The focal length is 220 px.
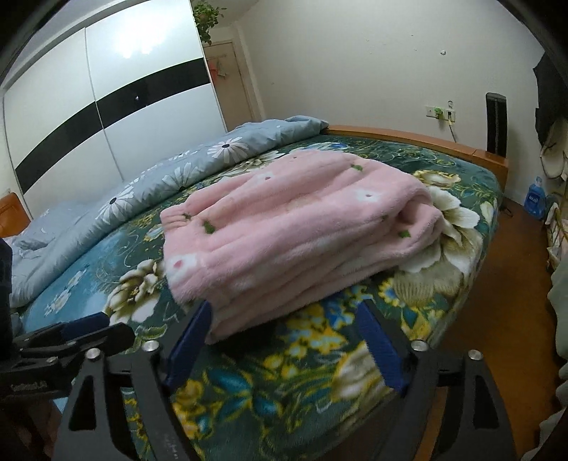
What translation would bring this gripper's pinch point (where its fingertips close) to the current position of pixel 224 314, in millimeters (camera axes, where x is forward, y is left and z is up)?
(37, 49, -21)

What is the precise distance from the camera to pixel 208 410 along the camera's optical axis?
0.137m

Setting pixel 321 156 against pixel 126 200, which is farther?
pixel 126 200

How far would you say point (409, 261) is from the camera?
0.214 meters

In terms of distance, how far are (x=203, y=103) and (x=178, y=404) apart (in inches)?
81.30

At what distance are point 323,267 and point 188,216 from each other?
0.156 meters

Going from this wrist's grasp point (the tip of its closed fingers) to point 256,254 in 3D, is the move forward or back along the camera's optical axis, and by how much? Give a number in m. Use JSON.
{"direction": "forward", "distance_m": 0.029}

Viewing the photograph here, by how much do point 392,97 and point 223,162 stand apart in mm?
1594

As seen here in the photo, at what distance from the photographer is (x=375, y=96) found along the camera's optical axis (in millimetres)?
1458

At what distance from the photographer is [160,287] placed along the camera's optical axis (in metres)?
0.276

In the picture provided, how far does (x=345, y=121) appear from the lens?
191.4 cm

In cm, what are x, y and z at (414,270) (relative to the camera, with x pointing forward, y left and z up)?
(20.5, -14.4, -2.9)

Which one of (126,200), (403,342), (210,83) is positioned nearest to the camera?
(403,342)

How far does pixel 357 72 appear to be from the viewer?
1428mm

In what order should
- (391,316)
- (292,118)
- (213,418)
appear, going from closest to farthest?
(213,418) < (391,316) < (292,118)

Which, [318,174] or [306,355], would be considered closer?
[306,355]

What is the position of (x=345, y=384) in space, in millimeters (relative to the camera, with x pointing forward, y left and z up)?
(141, -50, -111)

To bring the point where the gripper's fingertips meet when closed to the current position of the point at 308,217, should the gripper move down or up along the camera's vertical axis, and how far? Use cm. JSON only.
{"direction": "up", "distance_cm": 5.8}

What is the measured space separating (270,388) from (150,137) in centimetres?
197.3

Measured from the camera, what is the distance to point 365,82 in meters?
1.431

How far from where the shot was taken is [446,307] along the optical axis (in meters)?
0.169

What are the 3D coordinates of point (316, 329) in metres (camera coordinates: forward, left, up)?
(0.183, -0.030, -0.077)

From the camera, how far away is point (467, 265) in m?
0.191

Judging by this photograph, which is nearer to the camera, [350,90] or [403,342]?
[403,342]

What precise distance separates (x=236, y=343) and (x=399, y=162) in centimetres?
46.2

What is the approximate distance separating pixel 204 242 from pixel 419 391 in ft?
0.583

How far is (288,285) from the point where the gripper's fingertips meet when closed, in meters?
0.053
